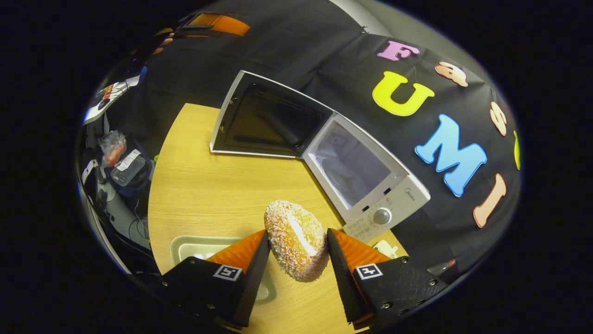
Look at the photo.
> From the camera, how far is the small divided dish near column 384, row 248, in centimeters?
35.1 centimeters
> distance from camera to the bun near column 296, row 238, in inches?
4.4 inches
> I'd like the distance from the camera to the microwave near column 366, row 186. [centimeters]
38.6 centimeters
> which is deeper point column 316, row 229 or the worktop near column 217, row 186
the worktop near column 217, row 186
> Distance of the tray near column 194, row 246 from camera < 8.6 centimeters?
no
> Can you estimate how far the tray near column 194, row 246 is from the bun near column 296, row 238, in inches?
7.4 inches
